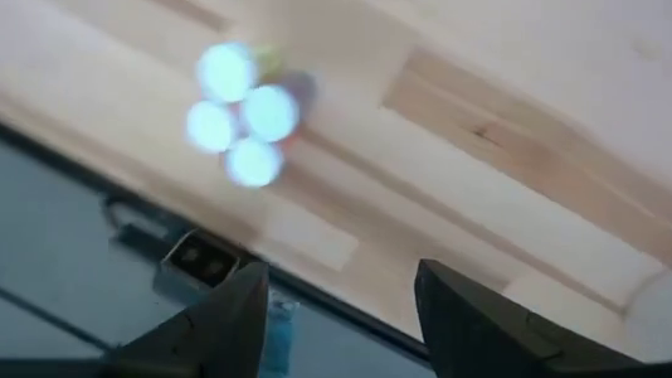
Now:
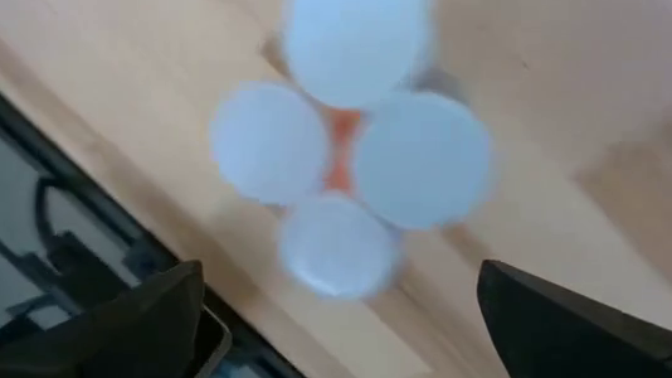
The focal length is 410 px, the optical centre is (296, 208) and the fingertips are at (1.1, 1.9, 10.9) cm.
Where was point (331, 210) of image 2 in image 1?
[244, 147]
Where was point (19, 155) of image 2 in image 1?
[87, 190]
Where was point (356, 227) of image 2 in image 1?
[257, 150]
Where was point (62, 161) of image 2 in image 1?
[114, 186]
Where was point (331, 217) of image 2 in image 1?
[247, 150]
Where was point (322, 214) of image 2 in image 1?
[243, 150]
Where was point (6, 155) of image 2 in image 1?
[77, 191]
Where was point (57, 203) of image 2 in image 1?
[118, 211]
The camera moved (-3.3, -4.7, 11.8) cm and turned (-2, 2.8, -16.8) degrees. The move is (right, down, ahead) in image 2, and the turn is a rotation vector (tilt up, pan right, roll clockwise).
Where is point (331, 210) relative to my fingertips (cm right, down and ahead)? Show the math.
In image 1: (244, 147)
Lens distortion: small
Without the rotation = (244, 147) rotated by (2, -2.8, 16.8) degrees = (246, 116)
Parallax in y = 116 - 210 = -94 px
Pixels from centre = 116 - 208 = -92 px
Depth = (focal length · move down - pixels from centre · move ahead) / parallax = (410 · (-4.7) - (-92) · 11.8) / (-94) = (-1927 - (-1085.6)) / (-94) = -841.4 / (-94) = 9.0 cm
Right of the camera = (x - centre x) · depth / focal length = (331 - 296) · 9.0 / 410 = 0.8 cm
Down from the camera = (y - centre y) · depth / focal length = (210 - 208) · 9.0 / 410 = 0.0 cm
From the fingertips = (right, down, depth) - fingertips = (0.8, 0.0, 9.0) - (1.1, 1.9, 10.9) = (-0.3, -1.9, -1.9) cm
Between the fingers? no
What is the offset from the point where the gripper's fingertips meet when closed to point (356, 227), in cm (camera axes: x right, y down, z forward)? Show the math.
In image 1: (257, 150)
Lens distortion: small
Without the rotation = (257, 150) rotated by (2, -2.8, 16.8) degrees = (257, 123)
Parallax in y = 123 - 227 = -104 px
Pixels from centre = 123 - 208 = -85 px
Depth = (focal length · move down - pixels from centre · move ahead) / parallax = (410 · (-4.7) - (-85) · 11.8) / (-104) = (-1927 - (-1003)) / (-104) = -924 / (-104) = 8.9 cm
Right of the camera = (x - centre x) · depth / focal length = (356 - 296) · 8.9 / 410 = 1.3 cm
Down from the camera = (y - centre y) · depth / focal length = (227 - 208) · 8.9 / 410 = 0.4 cm
From the fingertips = (right, down, depth) - fingertips = (1.3, 0.4, 8.9) - (1.1, 1.9, 10.9) = (0.2, -1.5, -2.0) cm
Between the fingers? no
